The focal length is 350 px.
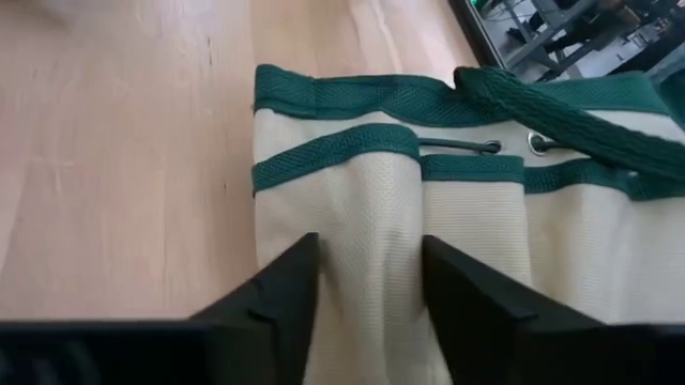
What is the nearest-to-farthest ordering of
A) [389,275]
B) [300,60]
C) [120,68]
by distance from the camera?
[389,275], [120,68], [300,60]

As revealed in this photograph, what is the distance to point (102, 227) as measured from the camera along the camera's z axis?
0.426ft

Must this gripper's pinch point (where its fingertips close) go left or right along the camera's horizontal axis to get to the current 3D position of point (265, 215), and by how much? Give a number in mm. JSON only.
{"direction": "left", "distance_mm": 36}

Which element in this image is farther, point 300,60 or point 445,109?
point 300,60

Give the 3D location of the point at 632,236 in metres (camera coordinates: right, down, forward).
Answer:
(0.106, 0.017, 0.125)

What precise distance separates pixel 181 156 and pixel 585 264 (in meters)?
0.167

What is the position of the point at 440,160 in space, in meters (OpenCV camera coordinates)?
(0.034, -0.010, 0.118)

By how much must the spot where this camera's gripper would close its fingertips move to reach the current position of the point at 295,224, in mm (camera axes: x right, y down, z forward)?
(-25, -8, 2)

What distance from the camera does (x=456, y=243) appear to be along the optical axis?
0.112m

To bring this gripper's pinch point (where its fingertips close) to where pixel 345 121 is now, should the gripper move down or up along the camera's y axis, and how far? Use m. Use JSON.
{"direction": "up", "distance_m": 0.044}

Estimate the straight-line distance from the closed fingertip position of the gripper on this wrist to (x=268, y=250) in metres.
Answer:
0.036

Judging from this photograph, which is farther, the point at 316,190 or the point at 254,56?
the point at 254,56

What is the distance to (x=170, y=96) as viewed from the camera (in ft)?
0.562

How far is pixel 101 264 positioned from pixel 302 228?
0.253 feet

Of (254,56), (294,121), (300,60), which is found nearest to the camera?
(294,121)

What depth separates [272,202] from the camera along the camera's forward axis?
11.5cm

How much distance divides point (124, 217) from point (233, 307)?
9.8 cm

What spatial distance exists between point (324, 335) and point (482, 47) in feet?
1.382

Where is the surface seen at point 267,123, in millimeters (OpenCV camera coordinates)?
(-26, -24, 123)

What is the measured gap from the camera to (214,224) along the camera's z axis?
0.503 ft

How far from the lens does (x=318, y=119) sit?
12.7 cm

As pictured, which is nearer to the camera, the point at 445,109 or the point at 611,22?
the point at 445,109

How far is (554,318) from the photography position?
5.9 cm

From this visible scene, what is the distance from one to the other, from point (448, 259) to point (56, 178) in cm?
14.2

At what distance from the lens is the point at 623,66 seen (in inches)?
151.15

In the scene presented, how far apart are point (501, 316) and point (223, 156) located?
0.145 metres

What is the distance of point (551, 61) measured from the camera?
125.29 inches
